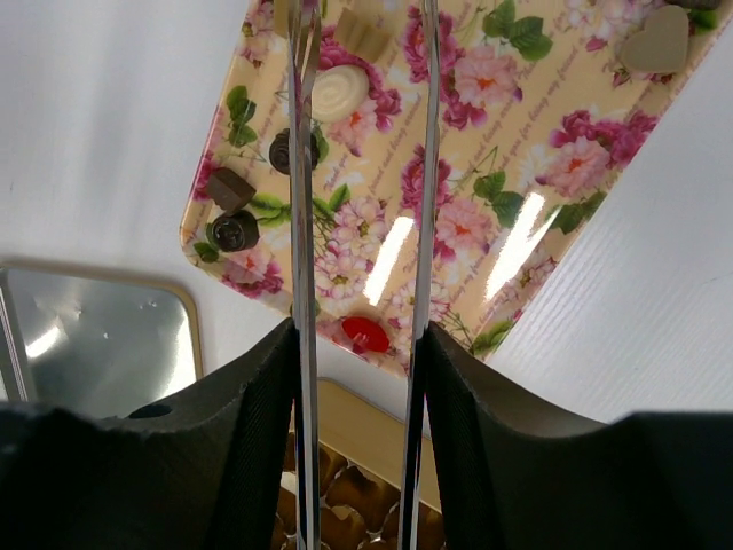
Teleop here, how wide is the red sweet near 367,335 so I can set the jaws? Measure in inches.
0.7 in
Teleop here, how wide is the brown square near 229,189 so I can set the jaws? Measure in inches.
1.1 in
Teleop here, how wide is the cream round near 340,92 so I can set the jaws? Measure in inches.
1.2 in
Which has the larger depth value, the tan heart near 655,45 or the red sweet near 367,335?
the red sweet
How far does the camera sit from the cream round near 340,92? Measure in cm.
24.4 cm
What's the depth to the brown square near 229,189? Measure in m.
0.267 m
